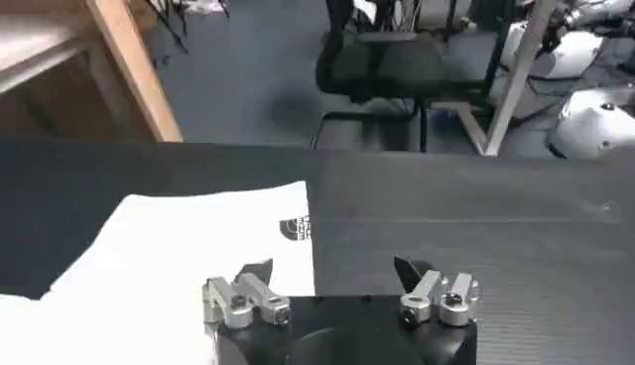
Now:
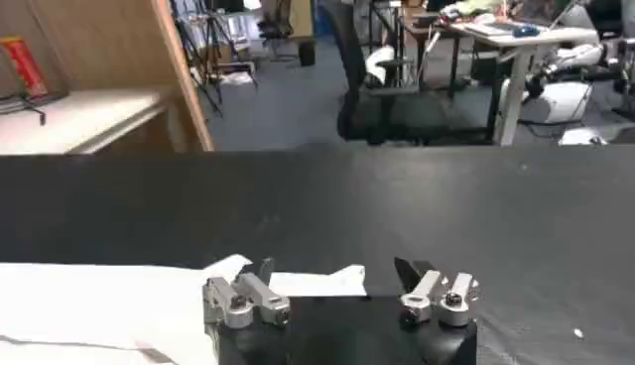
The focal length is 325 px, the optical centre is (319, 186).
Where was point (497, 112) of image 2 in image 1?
[499, 65]
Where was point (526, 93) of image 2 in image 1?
[539, 46]
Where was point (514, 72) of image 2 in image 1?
[533, 19]
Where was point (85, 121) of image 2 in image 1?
out of view
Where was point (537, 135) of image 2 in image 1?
[537, 93]
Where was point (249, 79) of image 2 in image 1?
[219, 8]
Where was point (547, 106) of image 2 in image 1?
[553, 59]
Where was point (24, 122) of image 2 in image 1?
out of view
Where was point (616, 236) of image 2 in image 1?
out of view
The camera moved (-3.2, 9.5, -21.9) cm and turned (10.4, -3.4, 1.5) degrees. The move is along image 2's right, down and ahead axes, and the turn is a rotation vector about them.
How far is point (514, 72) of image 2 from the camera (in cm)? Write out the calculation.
Match in image 1: (533, 19)
Lens distortion: small
With the camera's turn undone = (533, 19) rotated by (-10.4, 3.4, -1.5) degrees = (541, 78)
Parallax in x = 541 - 514 = 27 px
Pixels from centre = 541 - 319 = 222 px
Depth = (focal length · move right - pixels from centre · move ahead) / parallax = (325 · (-3.2) - 222 · (-21.9)) / 27 = (-1040 - (-4861.8)) / 27 = 3821.8 / 27 = 141.5 cm
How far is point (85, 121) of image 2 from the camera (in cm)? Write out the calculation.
Match in image 1: out of view, so can't triangulate
Depth ≈ 94.8 cm
